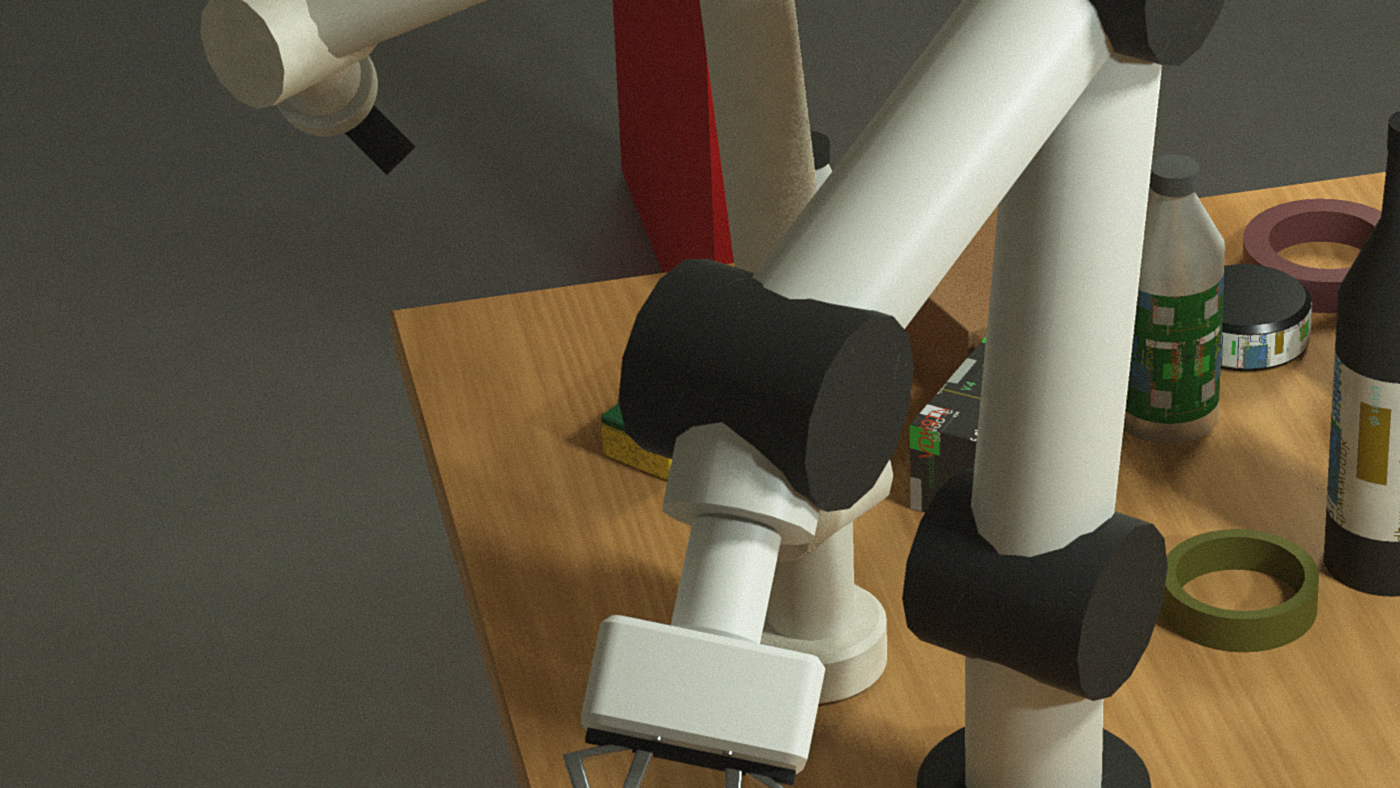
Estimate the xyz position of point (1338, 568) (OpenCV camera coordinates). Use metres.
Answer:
(0.381, 0.104, 2.489)

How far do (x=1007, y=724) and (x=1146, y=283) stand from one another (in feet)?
1.43

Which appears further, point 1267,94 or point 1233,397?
point 1267,94

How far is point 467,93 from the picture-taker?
444.1cm

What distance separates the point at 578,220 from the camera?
4.21 m

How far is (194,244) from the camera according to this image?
4193mm

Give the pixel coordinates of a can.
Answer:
[1263, 318]

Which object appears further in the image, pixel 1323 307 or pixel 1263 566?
pixel 1323 307

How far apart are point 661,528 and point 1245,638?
373 mm

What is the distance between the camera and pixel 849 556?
238.9 cm

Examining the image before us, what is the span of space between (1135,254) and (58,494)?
1.89m

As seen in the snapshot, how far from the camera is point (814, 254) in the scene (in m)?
1.99

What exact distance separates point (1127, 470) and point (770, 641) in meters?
0.32

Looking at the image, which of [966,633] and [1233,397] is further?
[1233,397]

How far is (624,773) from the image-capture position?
92.96 inches

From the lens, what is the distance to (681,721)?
194.3cm

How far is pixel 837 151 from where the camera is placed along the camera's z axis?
4.31 metres

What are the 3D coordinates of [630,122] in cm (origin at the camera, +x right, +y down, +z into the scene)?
(-7.0, -27.2, 417.3)
